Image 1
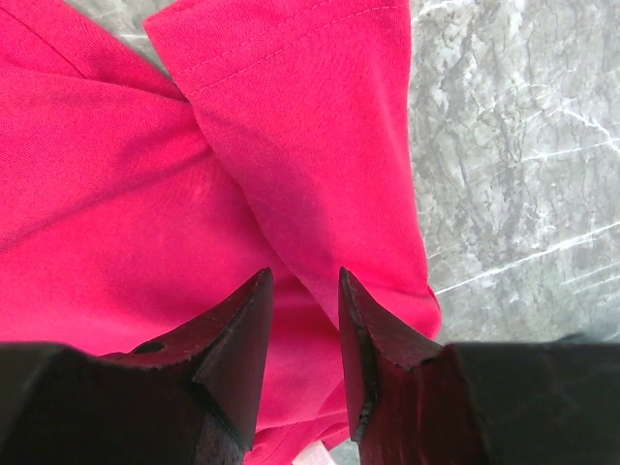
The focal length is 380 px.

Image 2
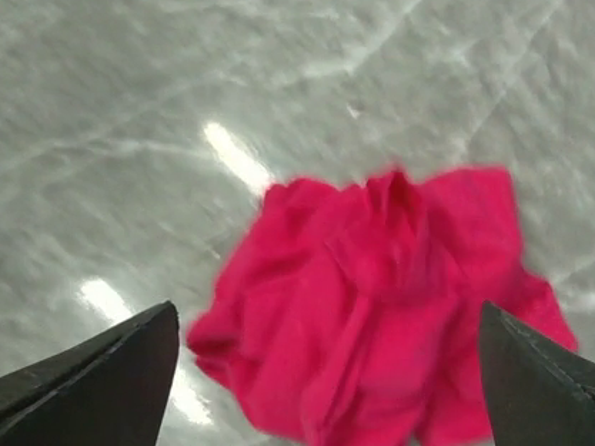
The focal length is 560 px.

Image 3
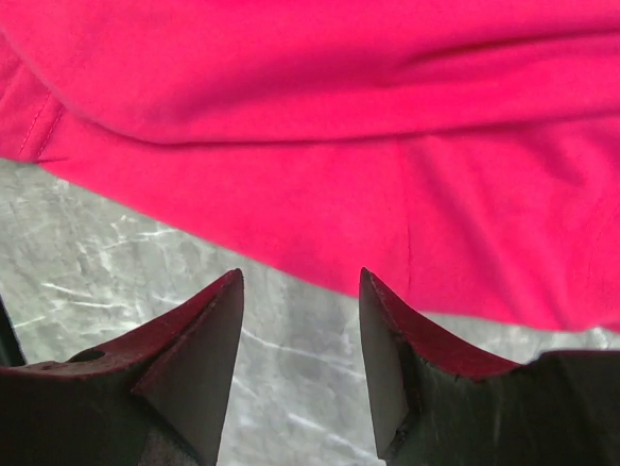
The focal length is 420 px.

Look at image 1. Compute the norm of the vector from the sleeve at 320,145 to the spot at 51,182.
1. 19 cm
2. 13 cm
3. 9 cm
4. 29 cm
3
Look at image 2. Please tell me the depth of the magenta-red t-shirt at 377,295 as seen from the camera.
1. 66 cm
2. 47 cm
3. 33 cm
3
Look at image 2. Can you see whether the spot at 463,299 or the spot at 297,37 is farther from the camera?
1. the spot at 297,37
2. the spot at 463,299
1
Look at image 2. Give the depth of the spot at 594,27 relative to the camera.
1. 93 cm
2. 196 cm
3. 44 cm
3
